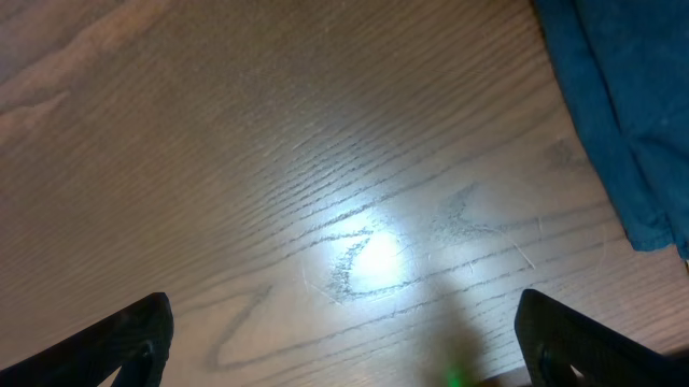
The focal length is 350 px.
<question>With depth held fixed, what translation aligns the gripper with the blue garment seen at (623, 108)? (in millimetres) Answer in a sentence.</question>
<answer>To center the blue garment seen at (623, 108) on the tool axis, the gripper moves 148 mm to the right and 36 mm up.</answer>
<question>remaining fingertip advance to the blue garment seen at (623, 108)? (in millimetres) Answer in a sentence.</question>
<answer>The forward offset of the blue garment seen at (623, 108) from the gripper's fingertips along the gripper's axis is 113 mm.</answer>
